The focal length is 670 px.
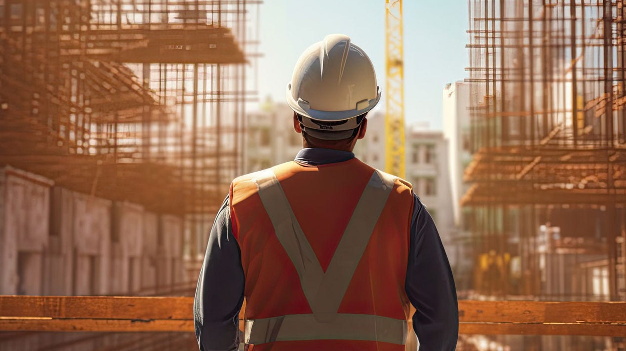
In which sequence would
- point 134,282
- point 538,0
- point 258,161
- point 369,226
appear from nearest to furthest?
point 369,226
point 538,0
point 134,282
point 258,161

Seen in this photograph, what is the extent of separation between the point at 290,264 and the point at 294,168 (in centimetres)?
25

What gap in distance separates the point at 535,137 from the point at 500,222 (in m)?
19.6

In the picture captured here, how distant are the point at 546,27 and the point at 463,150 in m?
26.7

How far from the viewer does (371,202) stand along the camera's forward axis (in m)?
1.72

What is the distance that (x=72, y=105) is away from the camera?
12508 millimetres

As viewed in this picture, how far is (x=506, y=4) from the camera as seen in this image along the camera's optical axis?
453 inches

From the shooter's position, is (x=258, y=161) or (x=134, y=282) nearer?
(x=134, y=282)

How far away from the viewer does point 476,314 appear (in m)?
4.33

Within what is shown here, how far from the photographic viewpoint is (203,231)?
1727 cm

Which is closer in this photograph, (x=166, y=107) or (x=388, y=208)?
(x=388, y=208)

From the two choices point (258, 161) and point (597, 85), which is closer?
point (597, 85)

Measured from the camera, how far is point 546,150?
40.3ft

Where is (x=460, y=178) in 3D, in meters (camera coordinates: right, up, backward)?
(7.87, -0.15, -35.50)

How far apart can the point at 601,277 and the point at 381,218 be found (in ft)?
70.8

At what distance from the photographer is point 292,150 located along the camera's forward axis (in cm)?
4274

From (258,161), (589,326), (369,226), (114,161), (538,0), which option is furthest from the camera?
(258,161)

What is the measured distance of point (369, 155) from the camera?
144 ft

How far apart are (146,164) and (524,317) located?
41.7ft

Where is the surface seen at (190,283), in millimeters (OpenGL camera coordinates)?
(-3682, -3261, -20337)

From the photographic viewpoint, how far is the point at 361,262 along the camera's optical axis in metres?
1.72

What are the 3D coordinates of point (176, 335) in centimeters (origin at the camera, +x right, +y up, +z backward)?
(-333, -391, -1648)

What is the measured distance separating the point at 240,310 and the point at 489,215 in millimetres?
14795
